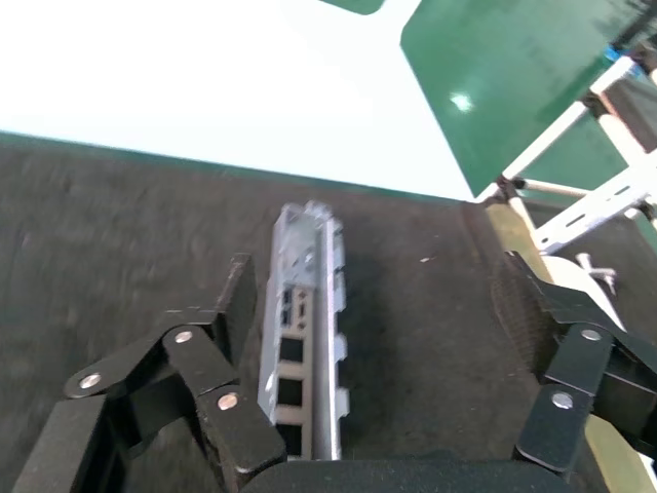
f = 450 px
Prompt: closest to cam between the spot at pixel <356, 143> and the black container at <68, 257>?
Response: The black container at <68, 257>

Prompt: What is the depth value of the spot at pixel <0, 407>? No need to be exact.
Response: Approx. 6 inches

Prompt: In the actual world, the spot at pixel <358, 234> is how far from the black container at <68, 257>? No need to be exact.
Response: Approx. 6 inches

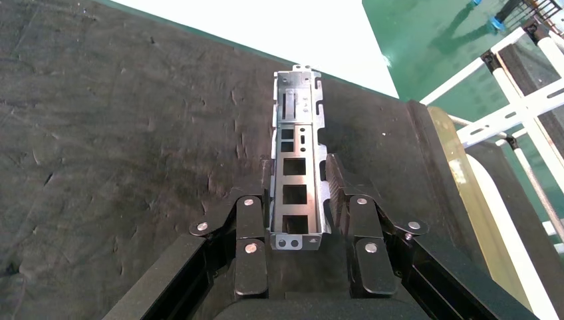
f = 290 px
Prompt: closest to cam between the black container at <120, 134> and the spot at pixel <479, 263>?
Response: The black container at <120, 134>

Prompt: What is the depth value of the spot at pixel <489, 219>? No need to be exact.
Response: Approx. 11 inches

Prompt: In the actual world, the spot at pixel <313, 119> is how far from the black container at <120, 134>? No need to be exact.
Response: Approx. 4 inches

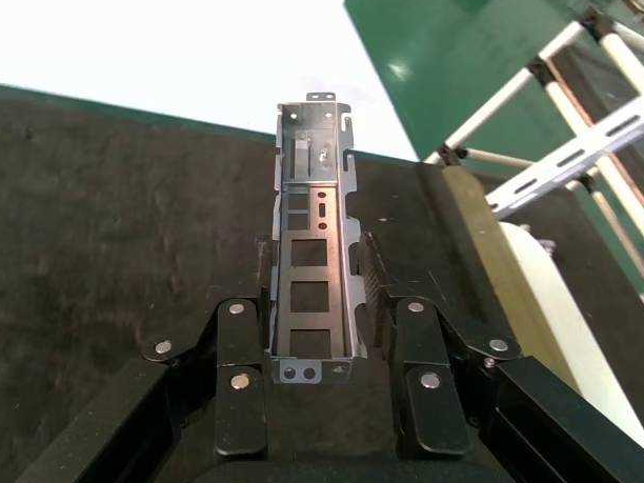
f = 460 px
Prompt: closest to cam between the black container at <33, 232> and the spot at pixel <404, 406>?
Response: The spot at pixel <404, 406>

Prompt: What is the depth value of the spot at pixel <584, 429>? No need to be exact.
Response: Approx. 3 inches

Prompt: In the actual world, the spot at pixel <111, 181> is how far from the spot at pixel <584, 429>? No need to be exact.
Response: Approx. 8 inches

